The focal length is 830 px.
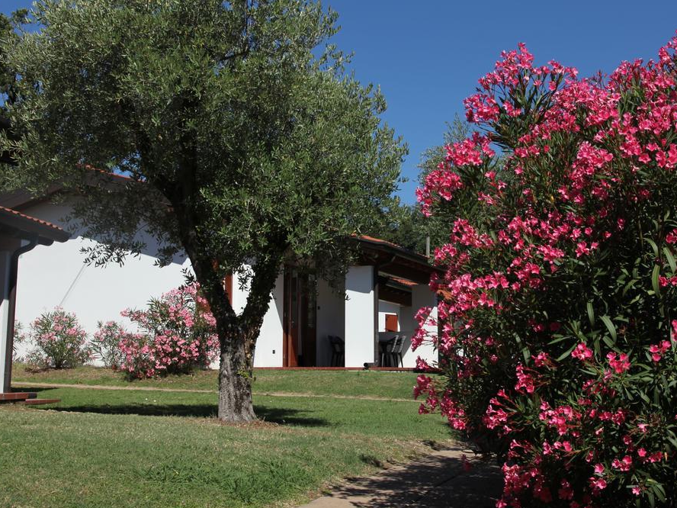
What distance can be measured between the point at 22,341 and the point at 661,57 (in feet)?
61.4

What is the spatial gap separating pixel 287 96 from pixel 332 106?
0.67 metres

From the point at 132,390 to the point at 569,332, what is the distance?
12.9m

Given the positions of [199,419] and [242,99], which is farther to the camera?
[199,419]

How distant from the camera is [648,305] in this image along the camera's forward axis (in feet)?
15.1

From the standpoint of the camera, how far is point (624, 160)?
4.57m

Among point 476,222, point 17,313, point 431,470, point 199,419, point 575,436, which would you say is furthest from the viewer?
point 17,313

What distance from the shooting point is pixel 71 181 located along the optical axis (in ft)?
32.1

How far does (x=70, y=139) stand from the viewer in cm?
946

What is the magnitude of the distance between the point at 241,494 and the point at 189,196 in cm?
431

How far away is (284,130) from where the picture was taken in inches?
374

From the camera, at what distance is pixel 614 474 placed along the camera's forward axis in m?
4.40

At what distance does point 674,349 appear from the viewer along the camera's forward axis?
168 inches

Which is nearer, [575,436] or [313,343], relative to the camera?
[575,436]

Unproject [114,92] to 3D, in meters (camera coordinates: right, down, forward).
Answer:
(-2.43, -1.76, 9.20)

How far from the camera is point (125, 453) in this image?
6.87 m

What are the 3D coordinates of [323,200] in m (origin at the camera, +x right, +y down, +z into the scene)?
(-0.16, -0.60, 9.27)

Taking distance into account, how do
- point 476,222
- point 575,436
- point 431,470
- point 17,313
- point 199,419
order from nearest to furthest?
point 575,436 < point 476,222 < point 431,470 < point 199,419 < point 17,313

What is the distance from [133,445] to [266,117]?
385 centimetres

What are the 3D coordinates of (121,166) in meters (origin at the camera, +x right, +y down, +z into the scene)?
(-2.47, -1.00, 9.66)

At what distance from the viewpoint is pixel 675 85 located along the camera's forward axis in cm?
497

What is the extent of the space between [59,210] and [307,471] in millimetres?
14848

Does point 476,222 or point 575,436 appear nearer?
point 575,436
